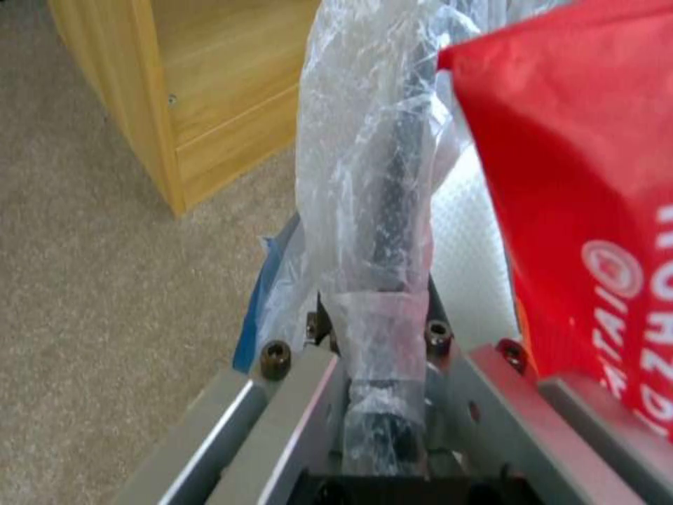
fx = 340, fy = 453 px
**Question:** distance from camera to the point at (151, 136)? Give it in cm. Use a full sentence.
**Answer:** The distance from the camera to the point at (151, 136) is 43.0 cm.

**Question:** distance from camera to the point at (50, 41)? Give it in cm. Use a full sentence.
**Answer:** The distance from the camera to the point at (50, 41) is 59.3 cm.

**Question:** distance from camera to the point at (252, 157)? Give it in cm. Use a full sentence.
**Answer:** The distance from the camera to the point at (252, 157) is 53.9 cm.

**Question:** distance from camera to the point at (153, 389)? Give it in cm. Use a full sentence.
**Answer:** The distance from the camera to the point at (153, 389) is 38.6 cm.

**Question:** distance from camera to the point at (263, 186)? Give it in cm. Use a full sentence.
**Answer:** The distance from the camera to the point at (263, 186) is 54.4 cm.

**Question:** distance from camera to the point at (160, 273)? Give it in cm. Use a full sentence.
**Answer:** The distance from the camera to the point at (160, 273) is 44.8 cm.

